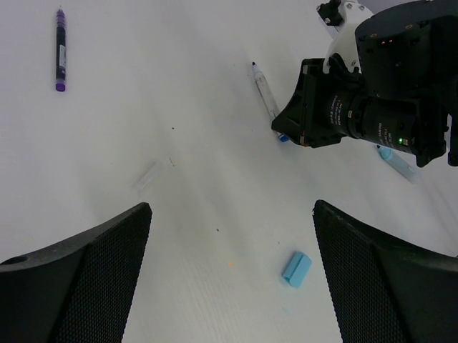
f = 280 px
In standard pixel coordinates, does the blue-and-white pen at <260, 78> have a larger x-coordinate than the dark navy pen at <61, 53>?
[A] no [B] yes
[B]
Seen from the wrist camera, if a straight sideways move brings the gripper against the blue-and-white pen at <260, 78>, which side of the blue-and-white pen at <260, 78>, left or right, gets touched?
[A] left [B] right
[A]
